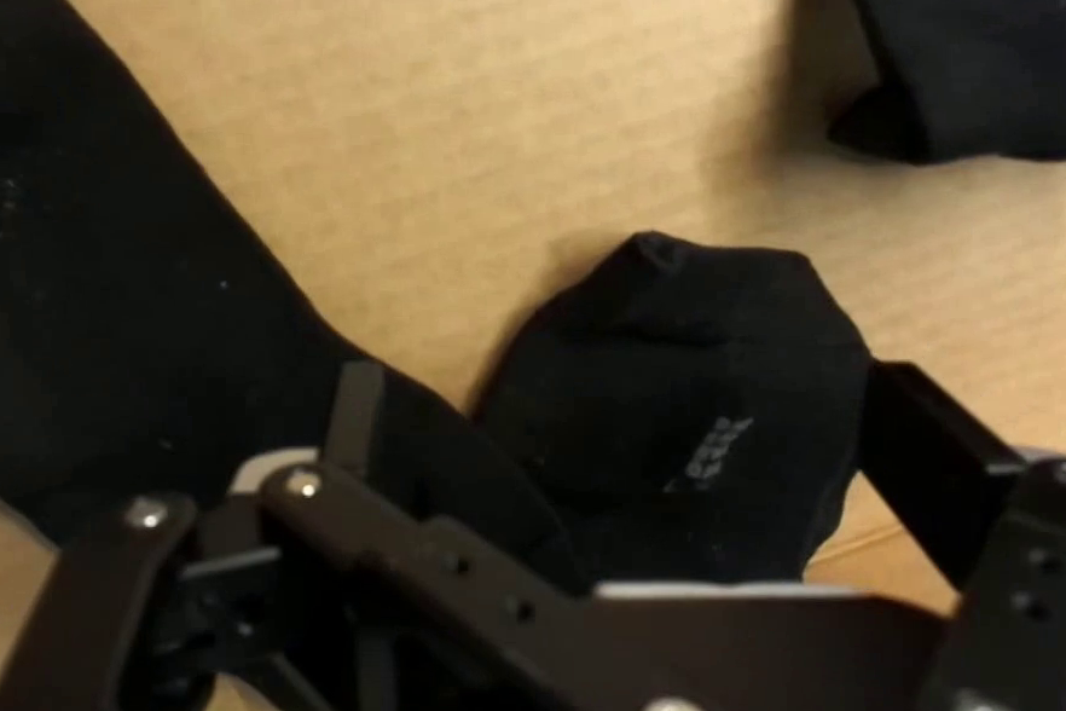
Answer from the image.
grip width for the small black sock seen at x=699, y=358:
8.1 cm
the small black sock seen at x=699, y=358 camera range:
19.6 cm
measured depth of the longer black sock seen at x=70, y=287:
17.7 cm
